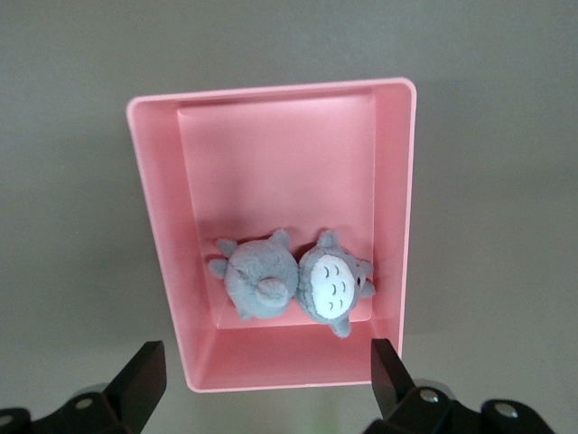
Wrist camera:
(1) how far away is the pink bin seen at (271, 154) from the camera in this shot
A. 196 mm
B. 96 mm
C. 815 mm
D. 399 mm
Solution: D.
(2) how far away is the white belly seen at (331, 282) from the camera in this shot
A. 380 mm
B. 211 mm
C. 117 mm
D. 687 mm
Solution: A.
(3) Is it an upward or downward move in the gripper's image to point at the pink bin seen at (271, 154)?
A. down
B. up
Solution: B.
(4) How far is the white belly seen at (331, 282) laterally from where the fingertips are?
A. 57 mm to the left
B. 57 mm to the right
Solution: B.
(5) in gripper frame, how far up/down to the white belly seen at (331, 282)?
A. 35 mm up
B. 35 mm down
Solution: B.
